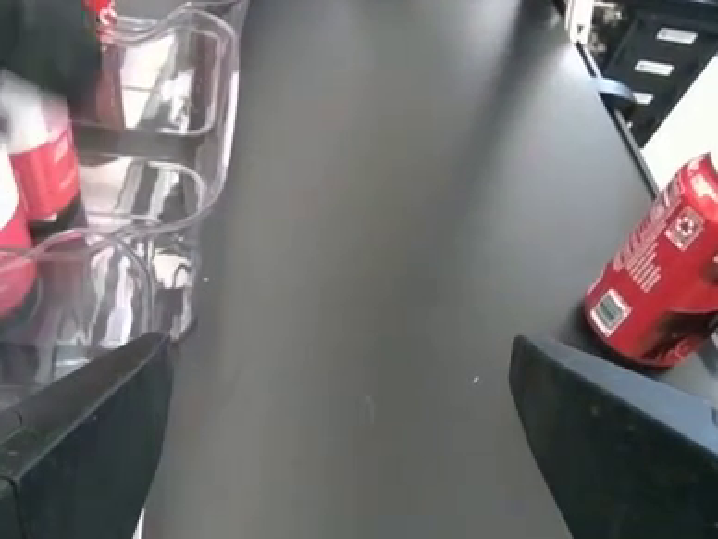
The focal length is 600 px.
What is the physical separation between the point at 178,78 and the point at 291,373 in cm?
26.6

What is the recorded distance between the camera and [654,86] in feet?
2.63

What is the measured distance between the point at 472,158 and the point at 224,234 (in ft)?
0.69

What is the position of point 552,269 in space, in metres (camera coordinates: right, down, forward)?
(0.127, 0.000, 0.414)

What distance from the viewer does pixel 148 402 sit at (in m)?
0.09

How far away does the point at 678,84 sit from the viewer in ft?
2.63

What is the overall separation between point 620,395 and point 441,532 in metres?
0.23

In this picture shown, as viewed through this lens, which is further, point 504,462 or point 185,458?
point 504,462

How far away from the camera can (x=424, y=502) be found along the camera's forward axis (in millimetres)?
291

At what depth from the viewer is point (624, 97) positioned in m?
0.58

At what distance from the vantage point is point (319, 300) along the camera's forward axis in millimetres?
351

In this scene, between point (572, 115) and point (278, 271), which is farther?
point (572, 115)

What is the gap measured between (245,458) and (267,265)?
0.12 metres

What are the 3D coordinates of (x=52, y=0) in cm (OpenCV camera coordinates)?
(-6.5, -5.7, 11.9)

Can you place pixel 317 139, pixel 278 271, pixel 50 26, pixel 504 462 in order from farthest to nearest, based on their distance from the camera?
pixel 317 139 > pixel 278 271 > pixel 504 462 > pixel 50 26

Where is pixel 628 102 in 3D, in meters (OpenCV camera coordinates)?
(0.247, -0.155, 0.581)

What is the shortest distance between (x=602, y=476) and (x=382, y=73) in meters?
0.48

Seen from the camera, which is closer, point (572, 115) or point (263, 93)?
point (263, 93)

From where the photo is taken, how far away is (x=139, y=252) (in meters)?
0.34

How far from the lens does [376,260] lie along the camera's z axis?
1.254 ft

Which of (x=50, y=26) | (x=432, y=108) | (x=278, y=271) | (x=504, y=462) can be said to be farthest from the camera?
(x=432, y=108)

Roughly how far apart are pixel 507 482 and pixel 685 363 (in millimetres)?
151

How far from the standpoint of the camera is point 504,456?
0.32 m
